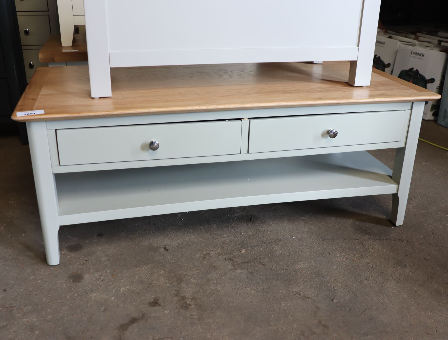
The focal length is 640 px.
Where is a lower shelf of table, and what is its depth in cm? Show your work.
Pixel: (216, 186)
Edge pixels: (57, 197), (391, 172)
Size in pixels = sqrt((391 - 57)^2 + (197 - 172)^2) = 335 px
True size: about 99.7 cm
Distance = focal length * true size / size in pixels = 640 * 99.7 / 335 = 190.5 cm
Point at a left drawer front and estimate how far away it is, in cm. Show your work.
Pixel: (142, 137)
Edge pixels: (57, 147), (240, 136)
Size in pixels = sqrt((240 - 57)^2 + (147 - 136)^2) = 183 px
True size: about 48.9 cm
Distance = focal length * true size / size in pixels = 640 * 48.9 / 183 = 171.0 cm
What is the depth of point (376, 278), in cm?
177.5
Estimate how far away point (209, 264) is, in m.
1.816
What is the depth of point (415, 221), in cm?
204.6
